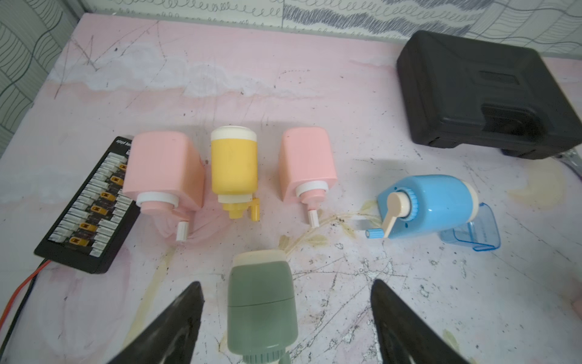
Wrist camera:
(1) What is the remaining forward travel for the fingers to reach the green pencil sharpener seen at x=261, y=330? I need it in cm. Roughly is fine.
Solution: 2 cm.
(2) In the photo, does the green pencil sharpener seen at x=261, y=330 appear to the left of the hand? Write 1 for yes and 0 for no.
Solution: 1
